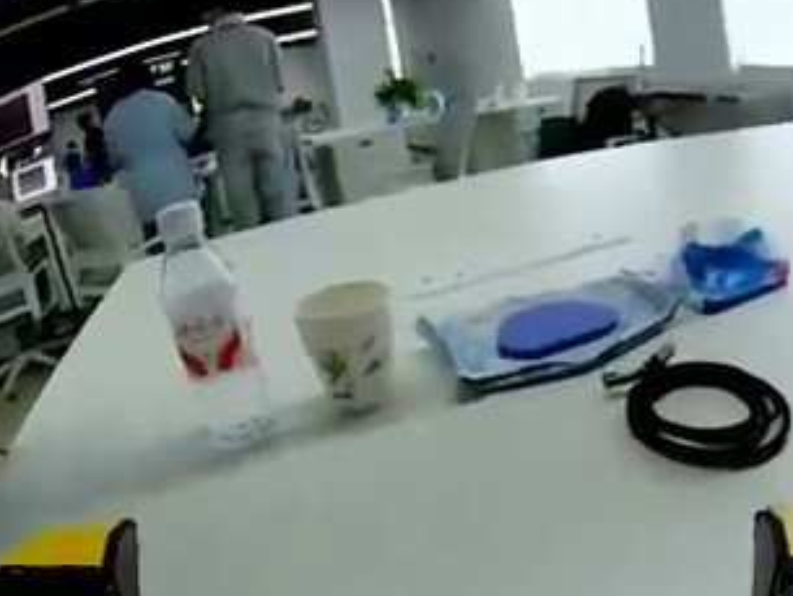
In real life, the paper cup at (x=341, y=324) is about 0.094 meters long.
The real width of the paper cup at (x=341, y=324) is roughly 0.061 meters.
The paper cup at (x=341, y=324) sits 0.368 meters from the camera.
